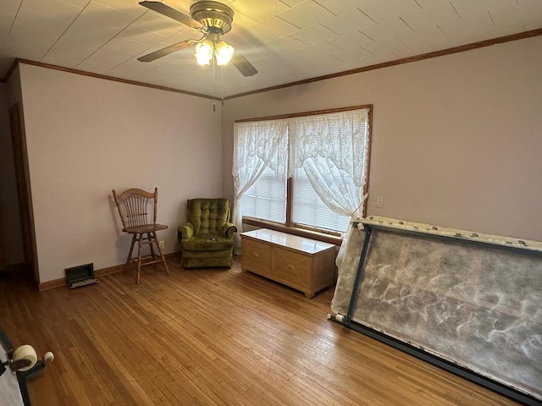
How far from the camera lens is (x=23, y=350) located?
0.99 meters

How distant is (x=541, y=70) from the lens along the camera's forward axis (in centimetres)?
223

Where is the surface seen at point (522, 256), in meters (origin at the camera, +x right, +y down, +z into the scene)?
(1.80, 0.39, 2.15)

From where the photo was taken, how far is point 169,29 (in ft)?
7.47

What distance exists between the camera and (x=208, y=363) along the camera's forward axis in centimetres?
223

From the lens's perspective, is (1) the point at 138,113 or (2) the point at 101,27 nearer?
(2) the point at 101,27

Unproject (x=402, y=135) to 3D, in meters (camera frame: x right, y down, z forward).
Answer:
(1.31, -0.67, 2.97)

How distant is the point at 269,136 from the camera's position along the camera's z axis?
4125 mm

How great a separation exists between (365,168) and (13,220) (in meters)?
4.68

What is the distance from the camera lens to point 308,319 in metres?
2.88

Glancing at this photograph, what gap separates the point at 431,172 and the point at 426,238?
0.65m

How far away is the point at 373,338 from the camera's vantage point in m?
2.56

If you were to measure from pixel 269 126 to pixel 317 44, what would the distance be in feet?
5.42

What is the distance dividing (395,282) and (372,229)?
0.52 m

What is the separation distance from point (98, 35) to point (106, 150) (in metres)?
1.64

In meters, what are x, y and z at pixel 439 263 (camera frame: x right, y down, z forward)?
(1.39, 0.50, 2.47)

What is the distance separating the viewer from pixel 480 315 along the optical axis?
219cm

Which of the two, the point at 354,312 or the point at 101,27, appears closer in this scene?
the point at 101,27

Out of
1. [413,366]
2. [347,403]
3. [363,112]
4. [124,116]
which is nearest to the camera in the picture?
[347,403]

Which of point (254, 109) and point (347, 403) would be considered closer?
point (347, 403)

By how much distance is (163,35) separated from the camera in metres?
2.40

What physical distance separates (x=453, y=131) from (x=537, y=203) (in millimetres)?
847

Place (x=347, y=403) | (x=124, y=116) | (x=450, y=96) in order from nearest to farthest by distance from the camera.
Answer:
(x=347, y=403)
(x=450, y=96)
(x=124, y=116)
